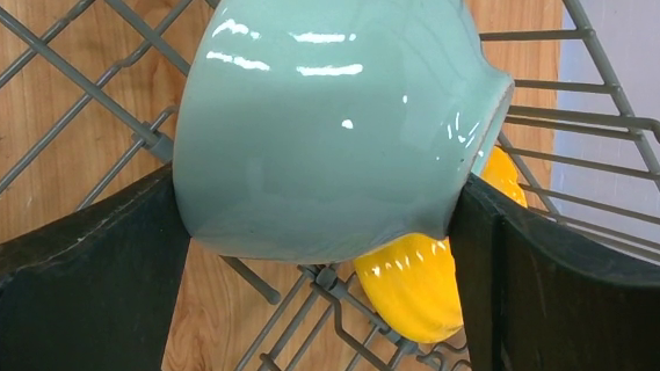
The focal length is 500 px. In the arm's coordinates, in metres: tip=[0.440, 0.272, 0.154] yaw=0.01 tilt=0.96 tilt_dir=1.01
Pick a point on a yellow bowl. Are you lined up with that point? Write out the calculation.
Yellow bowl: at (404, 271)
Spot straight below the gripper: (319, 177)
Gap right in the picture ≈ 0.065 m
Gap up in the picture ≈ -0.059 m
Picture right, in the arm's axes = (cos(yaw), sin(yaw)) = (cos(0.01), sin(0.01)) = (1.000, 0.010)
Picture up, in the arm's axes = (-sin(yaw), cos(yaw)) = (-0.010, 1.000)
Move = gap right · picture right + gap up · picture up = 0.065 · (1.000, 0.010) + (-0.059) · (-0.010, 1.000) = (0.066, -0.058) m
New position = tip + move = (0.440, 0.272) + (0.066, -0.058) = (0.506, 0.214) m
Distance to move = √(0.066² + (-0.058)²) = 0.088 m
Lined up (within 0.02 m)? 0.088 ≥ 0.02, so no
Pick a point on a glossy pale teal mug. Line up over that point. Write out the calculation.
Glossy pale teal mug: at (346, 100)
Spot straight below the gripper: (319, 177)
Gap right in the picture ≈ -0.019 m (as if seen from straight overhead; perspective puts the point's pixel right of the landing spot)
Gap up in the picture ≈ 0.026 m
Picture right, in the arm's axes = (cos(yaw), sin(yaw)) = (cos(0.01), sin(0.01)) = (1.000, 0.010)
Picture up, in the arm's axes = (-sin(yaw), cos(yaw)) = (-0.010, 1.000)
Move = gap right · picture right + gap up · picture up = -0.019 · (1.000, 0.010) + 0.026 · (-0.010, 1.000) = (-0.019, 0.026) m
New position = tip + move = (0.440, 0.272) + (-0.019, 0.026) = (0.421, 0.298) m
Distance to move = √((-0.019)² + 0.026²) = 0.032 m
Lined up to begin with (within 0.02 m)? 0.032 ≥ 0.02, so no
